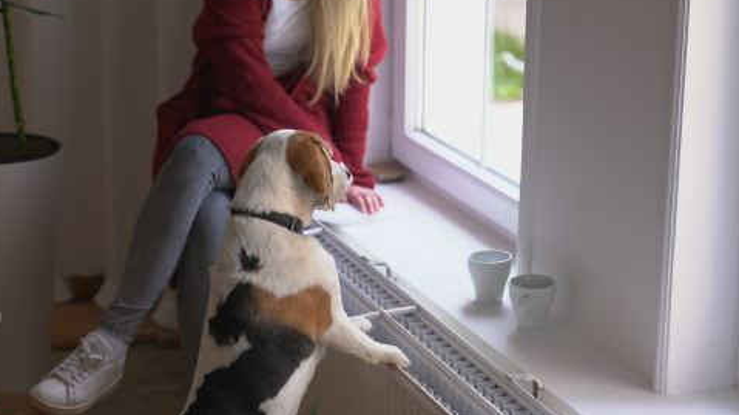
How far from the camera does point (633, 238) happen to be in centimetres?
210

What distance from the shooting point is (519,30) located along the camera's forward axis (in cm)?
271

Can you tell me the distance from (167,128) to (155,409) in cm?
65

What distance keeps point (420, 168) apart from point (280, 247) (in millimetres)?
1106

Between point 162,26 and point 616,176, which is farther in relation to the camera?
point 162,26

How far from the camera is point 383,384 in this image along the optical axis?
2301 millimetres

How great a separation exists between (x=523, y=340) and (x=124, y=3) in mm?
1789

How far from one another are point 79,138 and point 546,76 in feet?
6.08

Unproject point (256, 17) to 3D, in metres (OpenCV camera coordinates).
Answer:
(-0.24, -0.41, 2.96)

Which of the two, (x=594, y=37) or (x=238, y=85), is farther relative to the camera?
(x=238, y=85)

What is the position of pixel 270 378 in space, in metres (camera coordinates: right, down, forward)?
(-0.15, 0.26, 2.09)

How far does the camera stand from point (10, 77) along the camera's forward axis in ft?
11.5

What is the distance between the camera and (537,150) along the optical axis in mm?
2381

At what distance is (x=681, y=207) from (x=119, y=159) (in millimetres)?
2101

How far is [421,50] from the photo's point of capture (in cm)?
321

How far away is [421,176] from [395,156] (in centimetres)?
15

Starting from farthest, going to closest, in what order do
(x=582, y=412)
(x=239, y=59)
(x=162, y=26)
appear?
(x=162, y=26) → (x=239, y=59) → (x=582, y=412)

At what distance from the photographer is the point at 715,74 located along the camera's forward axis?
194 centimetres

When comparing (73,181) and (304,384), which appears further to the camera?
(73,181)

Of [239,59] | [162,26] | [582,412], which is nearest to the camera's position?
[582,412]

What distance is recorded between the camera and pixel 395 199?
310 cm

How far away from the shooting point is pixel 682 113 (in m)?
1.94

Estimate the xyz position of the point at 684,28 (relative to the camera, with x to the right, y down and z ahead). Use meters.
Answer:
(0.43, -0.24, 1.91)
